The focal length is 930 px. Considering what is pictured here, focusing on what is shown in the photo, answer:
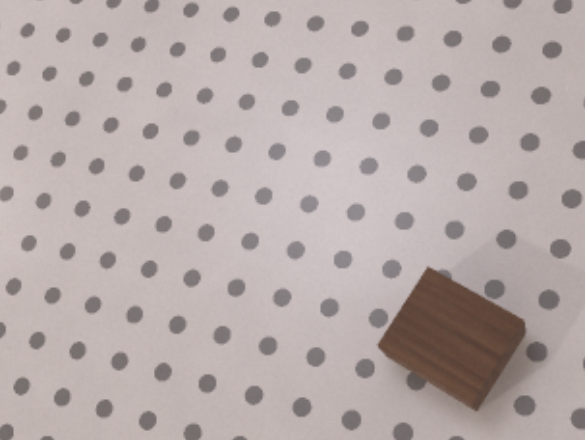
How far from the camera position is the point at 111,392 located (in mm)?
327

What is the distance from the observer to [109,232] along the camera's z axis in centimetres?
35.0

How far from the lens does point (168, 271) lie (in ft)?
1.108

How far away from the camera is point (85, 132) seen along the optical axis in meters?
0.369

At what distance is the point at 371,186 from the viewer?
0.327 m

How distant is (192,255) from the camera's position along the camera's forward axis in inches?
13.28

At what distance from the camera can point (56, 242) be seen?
0.355 metres

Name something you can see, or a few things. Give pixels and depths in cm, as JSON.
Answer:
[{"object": "block", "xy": [452, 338], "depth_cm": 28.4}]

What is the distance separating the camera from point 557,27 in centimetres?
32.9

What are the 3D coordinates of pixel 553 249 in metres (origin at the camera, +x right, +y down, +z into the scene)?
(0.085, 0.010, 0.302)
